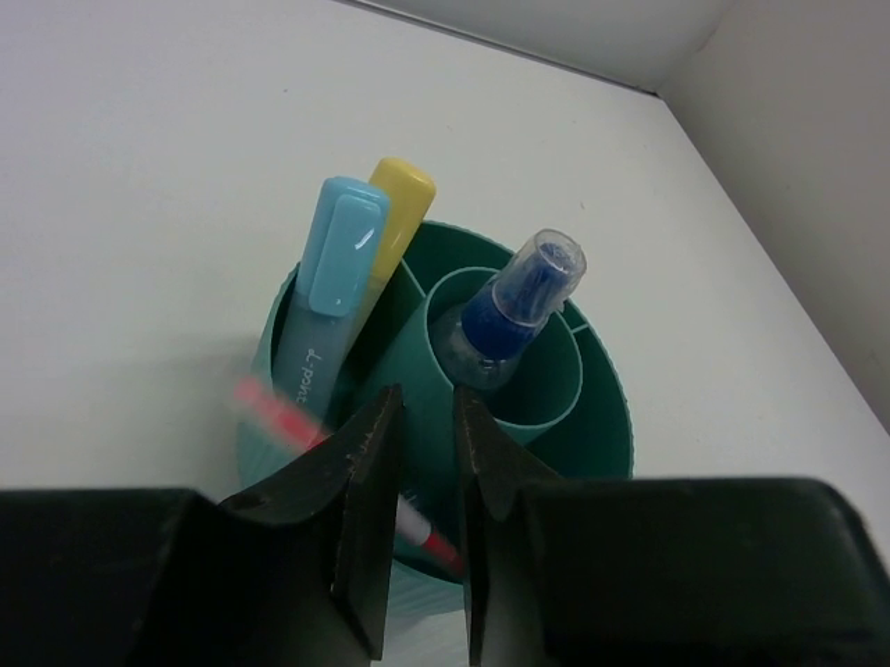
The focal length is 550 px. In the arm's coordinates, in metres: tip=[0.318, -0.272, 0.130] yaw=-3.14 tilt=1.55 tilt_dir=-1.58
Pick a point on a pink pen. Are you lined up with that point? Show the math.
Pink pen: pixel (409, 520)
Going straight down, the gripper lands at: (304, 533)
Gap right in the image ≈ 0.016 m
Gap up in the image ≈ -0.016 m (measured in the arm's xy plane; from this camera angle, the point appears above the landing spot)
Image right, in the arm's axes = (cos(yaw), sin(yaw)) = (cos(-3.14), sin(-3.14)) = (-1.000, -0.002)
Image up, in the arm's axes = (-sin(yaw), cos(yaw)) = (0.002, -1.000)
Move = gap right × image right + gap up × image up = 0.016 × (-1.000, -0.002) + (-0.016) × (0.002, -1.000) = (-0.016, 0.016) m
Target = tip + move = (0.318, -0.272) + (-0.016, 0.016) = (0.302, -0.256) m
Length of the move = √((-0.016)² + 0.016²) = 0.023 m
Lined up (within 0.02 m)? 0.023 ≥ 0.02, so no
